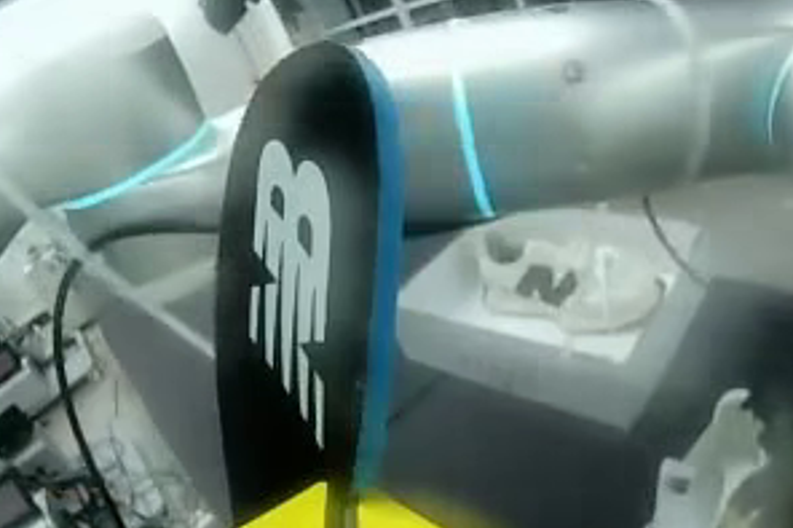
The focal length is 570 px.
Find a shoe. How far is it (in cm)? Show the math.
Position in the image: (577, 285)
Endpoints: (565, 327), (576, 239)
Size in pixels = √((576 − 565)² + (327 − 239)²) = 89 px
Physical size ≈ 12.1 cm
Depth = focal length × physical size / size in pixels = 570 × 12.1 / 89 = 77.5 cm
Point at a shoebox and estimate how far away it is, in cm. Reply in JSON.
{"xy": [590, 373], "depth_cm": 55.9}
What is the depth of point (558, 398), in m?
0.624
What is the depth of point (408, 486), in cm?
63.9
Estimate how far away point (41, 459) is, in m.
2.126
